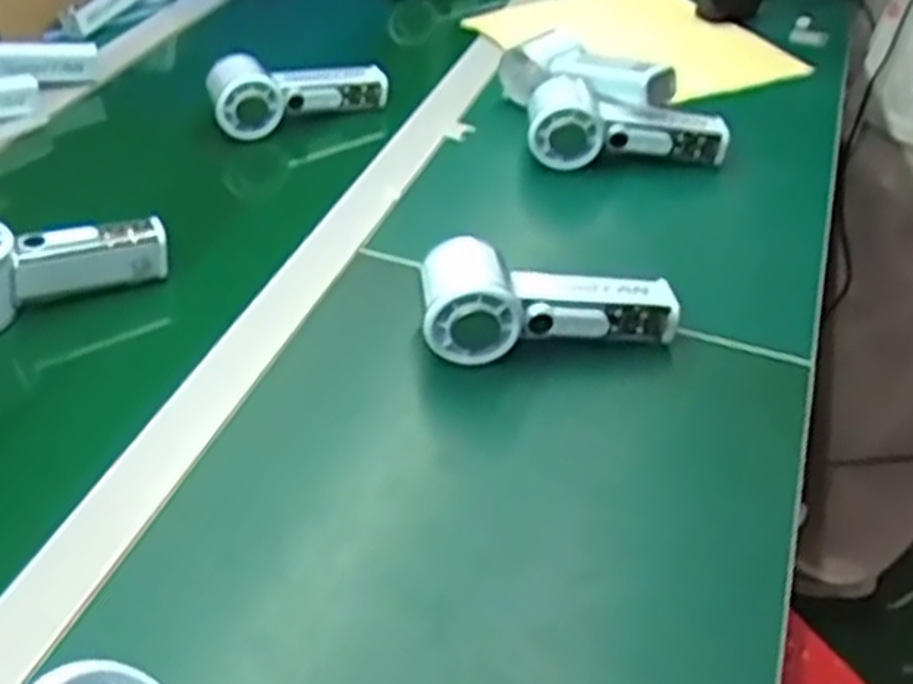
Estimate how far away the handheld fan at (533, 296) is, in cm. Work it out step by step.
Edge pixels: (423, 311), (679, 303)
Real span ≈ 15.2 cm
Span in the image = √((679 − 423)² + (311 − 303)²) = 256 px
Focal length ≈ 1020 px
Distance from the camera = focal length × real span / span in the image = 1020 × 15.2 / 256 = 60.6 cm
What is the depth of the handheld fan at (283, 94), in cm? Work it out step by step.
Edge pixels: (208, 94), (389, 94)
Real span ≈ 15.5 cm
Span in the image = 389 − 208 = 181 px
Distance from the camera = focal length × real span / span in the image = 1020 × 15.5 / 181 = 87.3 cm
